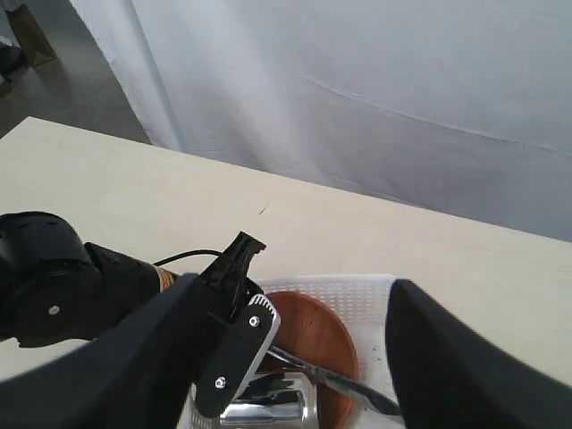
How far into the scene is point column 342, row 42, counting from the camera? Use centimeters.
Answer: 79.6 centimeters.
How far into the scene is point column 303, row 296, counting from the camera? Use centimeters.
Answer: 45.9 centimeters.
How far into the scene is point column 341, row 340, counting from the camera? Use centimeters.
Answer: 43.8 centimeters.
How far into the scene is point column 497, row 103, counting from the camera? Use centimeters.
Answer: 74.2 centimeters.
How far into the scene is point column 206, row 93, counting from the camera? Use centimeters.
Answer: 104.5 centimeters.
How far into the scene is point column 135, row 218, counting from the camera? Use centimeters.
Answer: 66.5 centimeters.
I need to know if point column 197, row 130 is closer than 60 centimeters to the camera. Reply YES or NO.
Answer: NO.
what is distance between point column 341, row 340 and point column 497, row 103
Use centimeters.
Answer: 52.1 centimeters.
